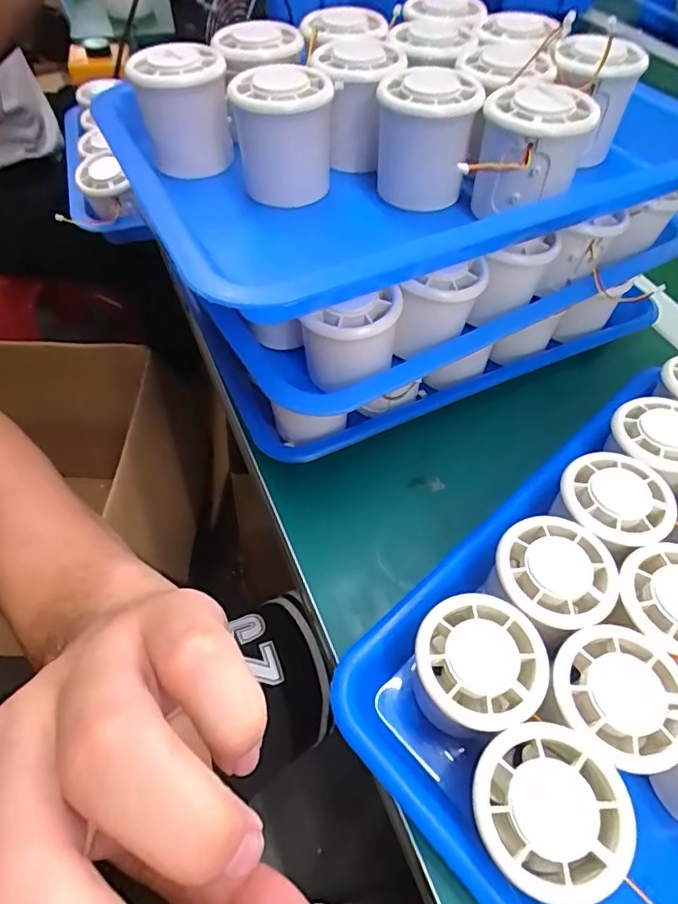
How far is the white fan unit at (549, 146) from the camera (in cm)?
29.4
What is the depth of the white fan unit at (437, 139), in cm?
31.4
